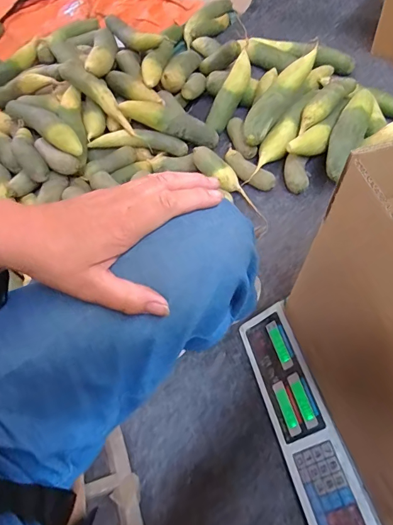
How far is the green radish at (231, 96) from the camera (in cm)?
100.3
